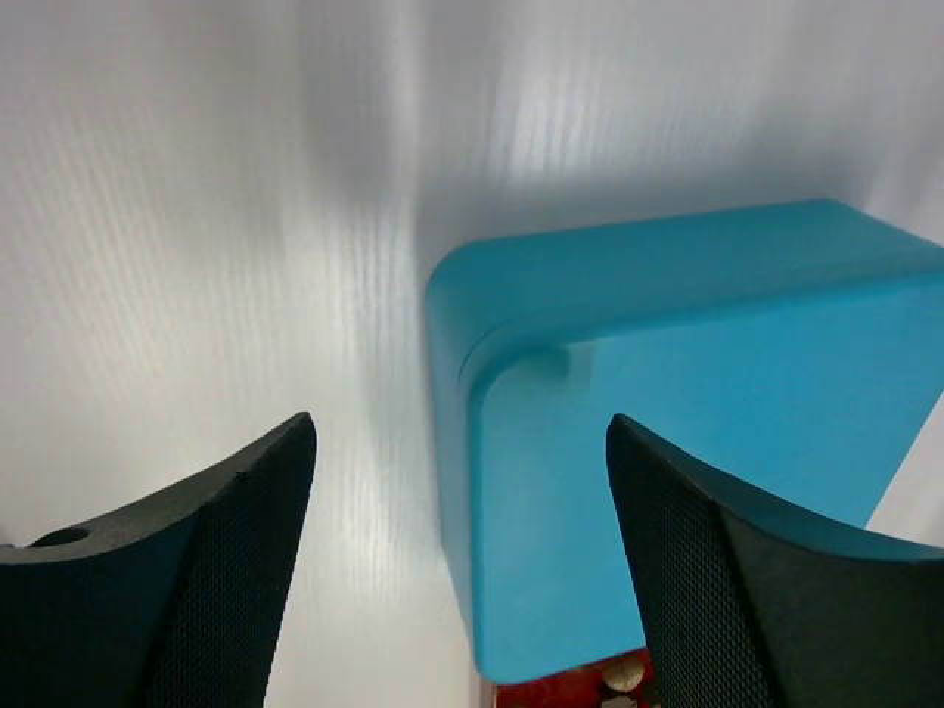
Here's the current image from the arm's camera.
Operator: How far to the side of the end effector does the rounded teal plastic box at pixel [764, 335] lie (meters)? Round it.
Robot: 0.09m right to line up with the rounded teal plastic box at pixel [764, 335].
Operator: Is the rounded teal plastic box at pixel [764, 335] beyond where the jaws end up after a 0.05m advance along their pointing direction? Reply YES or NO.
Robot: NO
